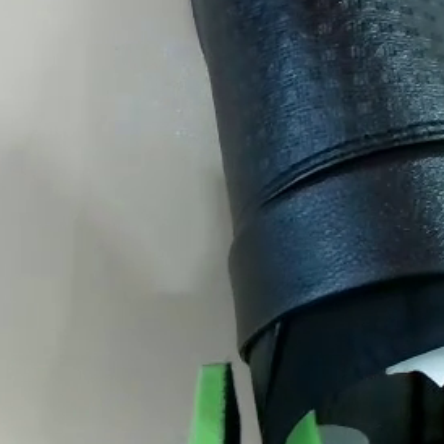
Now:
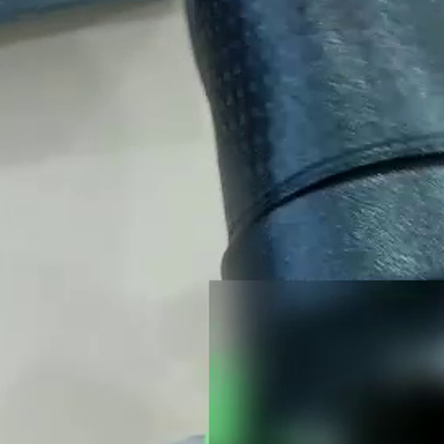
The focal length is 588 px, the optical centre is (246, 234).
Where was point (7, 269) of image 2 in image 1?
out of view
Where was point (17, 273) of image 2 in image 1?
out of view
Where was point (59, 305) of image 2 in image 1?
out of view
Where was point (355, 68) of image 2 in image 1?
moved
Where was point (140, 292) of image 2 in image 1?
out of view
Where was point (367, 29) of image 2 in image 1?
moved
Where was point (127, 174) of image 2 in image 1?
out of view
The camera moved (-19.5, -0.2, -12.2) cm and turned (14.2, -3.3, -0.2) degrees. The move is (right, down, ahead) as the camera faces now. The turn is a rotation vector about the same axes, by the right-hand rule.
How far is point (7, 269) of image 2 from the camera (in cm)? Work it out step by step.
Same point in image 1: out of view, so can't triangulate
Depth ~ 31.9 cm
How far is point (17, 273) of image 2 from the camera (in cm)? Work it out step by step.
Same point in image 1: out of view, so can't triangulate
Depth ~ 31.9 cm
